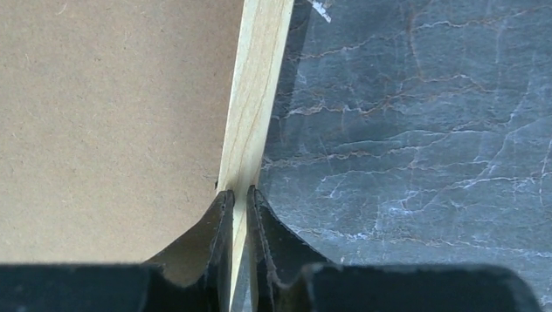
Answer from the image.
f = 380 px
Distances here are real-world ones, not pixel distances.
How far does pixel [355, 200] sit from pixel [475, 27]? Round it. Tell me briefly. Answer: Roughly 0.08 meters.
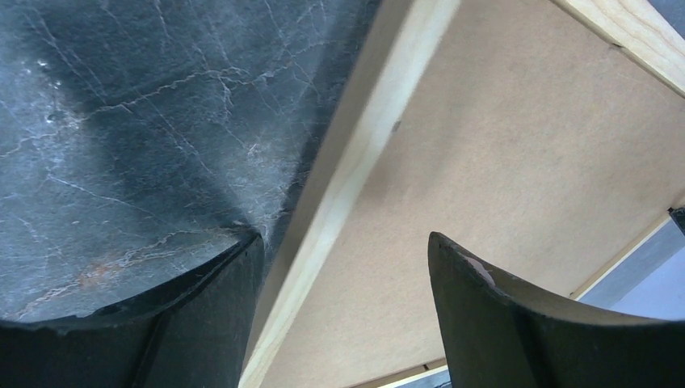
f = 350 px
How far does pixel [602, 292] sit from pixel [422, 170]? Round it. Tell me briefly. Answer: Roughly 0.53 meters.
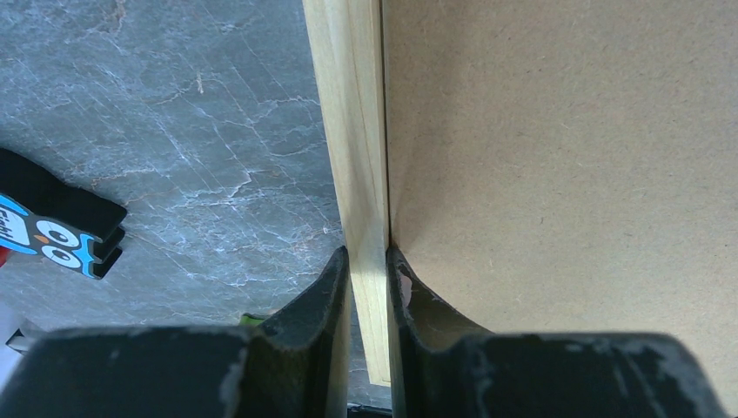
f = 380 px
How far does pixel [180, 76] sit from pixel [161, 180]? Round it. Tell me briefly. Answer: Roughly 0.06 meters.
